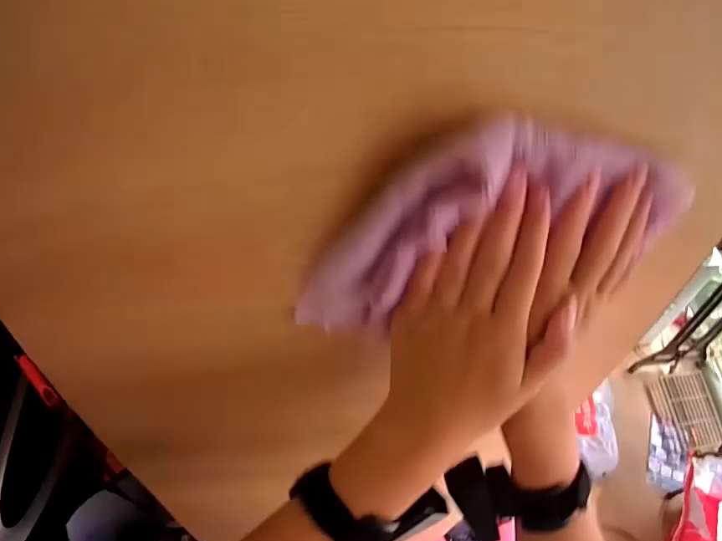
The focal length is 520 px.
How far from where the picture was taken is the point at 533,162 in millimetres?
205

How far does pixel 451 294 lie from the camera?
0.836 feet

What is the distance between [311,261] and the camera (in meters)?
0.25

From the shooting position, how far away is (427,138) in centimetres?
19.5

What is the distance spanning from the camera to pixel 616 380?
1813 mm

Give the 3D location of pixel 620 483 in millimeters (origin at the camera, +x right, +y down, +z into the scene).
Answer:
(909, 713, 1511)

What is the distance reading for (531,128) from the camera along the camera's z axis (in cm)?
19.7

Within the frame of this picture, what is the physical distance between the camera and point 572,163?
20.8cm

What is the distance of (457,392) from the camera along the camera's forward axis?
0.875 feet

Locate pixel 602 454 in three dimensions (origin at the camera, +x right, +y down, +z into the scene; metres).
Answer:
(0.737, 0.536, 1.363)

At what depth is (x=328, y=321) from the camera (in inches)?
11.48
